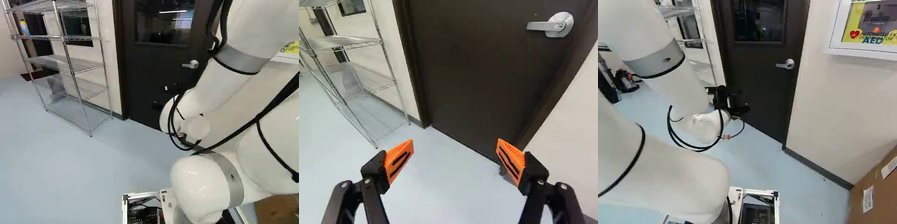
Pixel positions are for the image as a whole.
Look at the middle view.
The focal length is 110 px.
<question>Give me the depth of the silver lever handle at column 551, row 25. Answer in cm. Roughly is fine. Return JSON.</question>
<answer>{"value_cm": 37}</answer>
<question>Between the surface at column 363, row 56 and the silver lever handle at column 551, row 25, how far is it (cm)? Roughly is fine. Return JSON.</question>
<answer>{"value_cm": 166}</answer>
<question>Estimate the distance from the camera to the surface at column 567, row 157. Answer in cm. Roughly is fine. Return JSON.</question>
<answer>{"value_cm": 56}</answer>
<question>Depth to the surface at column 544, row 54, please. Answer in cm. Roughly is fine. Return JSON.</question>
<answer>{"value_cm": 47}</answer>
<question>The surface at column 533, row 26 or the surface at column 448, row 142, farther from camera? Return JSON.</question>
<answer>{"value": "surface at column 448, row 142"}</answer>
<question>How far is the surface at column 336, row 163 away from the surface at column 533, row 26 (cm)? Roughly is fine. Return JSON.</question>
<answer>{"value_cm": 172}</answer>
<question>please estimate depth for the surface at column 336, row 163
Answer in cm. Roughly is fine. Return JSON.</question>
<answer>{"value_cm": 103}</answer>
